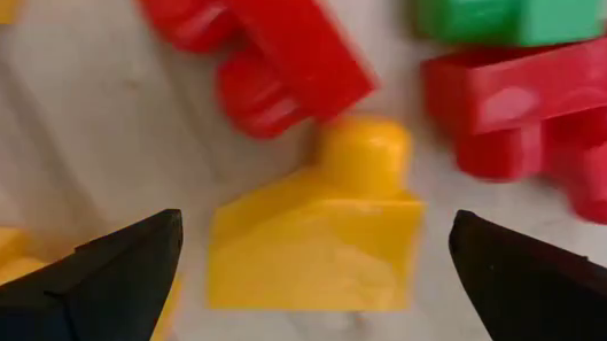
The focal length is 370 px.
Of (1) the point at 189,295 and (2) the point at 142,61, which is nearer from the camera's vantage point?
(2) the point at 142,61

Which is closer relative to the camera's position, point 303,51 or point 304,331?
point 303,51

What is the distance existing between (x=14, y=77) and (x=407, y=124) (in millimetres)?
132

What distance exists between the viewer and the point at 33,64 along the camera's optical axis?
111 mm

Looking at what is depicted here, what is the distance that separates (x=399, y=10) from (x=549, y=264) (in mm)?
86

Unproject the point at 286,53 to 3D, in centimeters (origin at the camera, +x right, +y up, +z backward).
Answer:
(-0.5, 3.1, -9.7)

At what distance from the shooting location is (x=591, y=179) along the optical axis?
0.386ft

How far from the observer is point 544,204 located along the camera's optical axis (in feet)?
0.501

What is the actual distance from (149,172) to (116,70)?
0.036 m

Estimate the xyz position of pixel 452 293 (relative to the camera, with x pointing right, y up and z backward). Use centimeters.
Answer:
(6.3, -5.2, -16.2)

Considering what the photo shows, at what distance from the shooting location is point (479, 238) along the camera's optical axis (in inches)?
3.72

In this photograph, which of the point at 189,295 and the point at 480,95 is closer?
the point at 480,95

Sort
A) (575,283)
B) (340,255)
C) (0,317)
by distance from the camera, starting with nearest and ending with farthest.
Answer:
1. (0,317)
2. (575,283)
3. (340,255)

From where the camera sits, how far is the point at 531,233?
0.156 meters

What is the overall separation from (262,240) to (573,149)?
9.9 cm

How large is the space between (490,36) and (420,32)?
0.077ft

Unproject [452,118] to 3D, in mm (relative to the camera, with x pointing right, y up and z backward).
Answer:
(46, 16, -117)

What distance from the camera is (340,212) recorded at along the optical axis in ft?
0.371

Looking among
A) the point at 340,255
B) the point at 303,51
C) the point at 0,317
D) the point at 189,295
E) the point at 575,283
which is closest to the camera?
the point at 0,317

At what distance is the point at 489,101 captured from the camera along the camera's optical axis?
0.106 metres

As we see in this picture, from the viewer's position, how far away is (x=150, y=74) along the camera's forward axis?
0.116 meters

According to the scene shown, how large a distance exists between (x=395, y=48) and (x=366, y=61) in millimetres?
10

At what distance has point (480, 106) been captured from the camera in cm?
10.6
